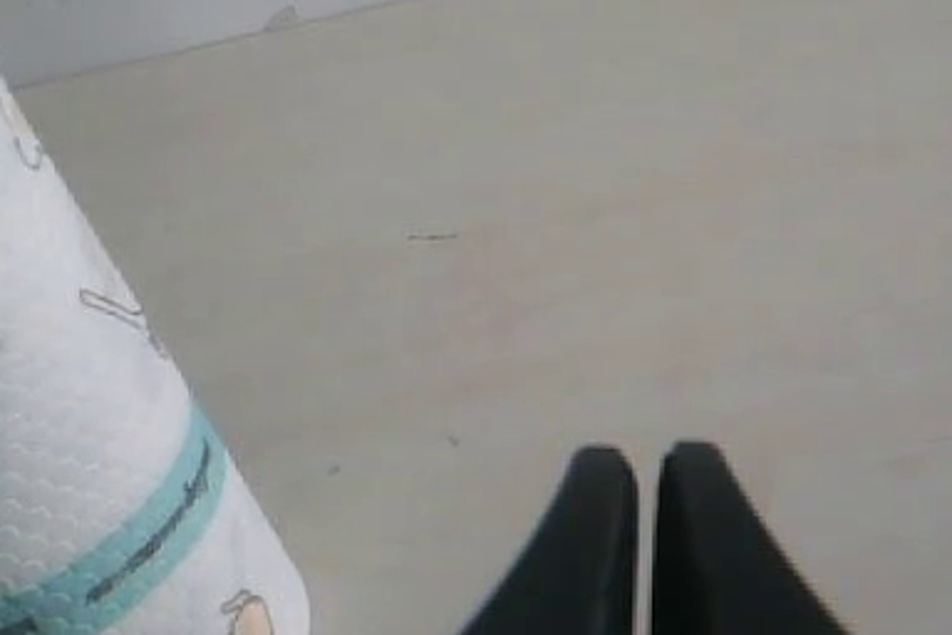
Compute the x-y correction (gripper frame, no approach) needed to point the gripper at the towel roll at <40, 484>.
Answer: Left 12.8 centimetres and down 7.4 centimetres
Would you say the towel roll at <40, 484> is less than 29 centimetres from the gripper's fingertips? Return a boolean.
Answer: True
